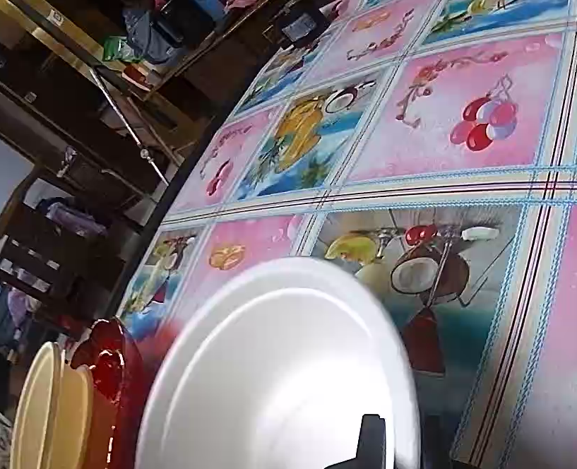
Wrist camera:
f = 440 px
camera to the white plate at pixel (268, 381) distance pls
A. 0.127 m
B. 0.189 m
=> B
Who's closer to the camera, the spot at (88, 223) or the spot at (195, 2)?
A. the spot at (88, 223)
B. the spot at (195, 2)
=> B
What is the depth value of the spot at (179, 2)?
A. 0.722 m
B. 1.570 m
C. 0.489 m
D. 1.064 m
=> B
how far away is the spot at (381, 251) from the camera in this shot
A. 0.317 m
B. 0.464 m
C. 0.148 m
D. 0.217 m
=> D
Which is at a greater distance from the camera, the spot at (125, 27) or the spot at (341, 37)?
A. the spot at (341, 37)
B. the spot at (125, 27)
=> B
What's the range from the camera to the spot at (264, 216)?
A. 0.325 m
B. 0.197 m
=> A
